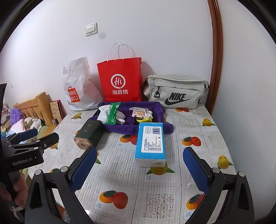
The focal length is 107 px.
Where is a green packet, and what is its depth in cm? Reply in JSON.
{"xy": [113, 113], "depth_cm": 47.4}
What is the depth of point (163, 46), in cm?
52.4
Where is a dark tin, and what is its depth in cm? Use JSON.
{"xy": [89, 135], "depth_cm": 35.5}
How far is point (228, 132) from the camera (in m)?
0.473
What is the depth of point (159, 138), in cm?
33.7
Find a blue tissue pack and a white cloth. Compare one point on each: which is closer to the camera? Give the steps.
Blue tissue pack: at (151, 143), depth ≈ 32.0 cm
White cloth: at (103, 110), depth ≈ 48.3 cm
Depths: 32.0 < 48.3
Closer: blue tissue pack
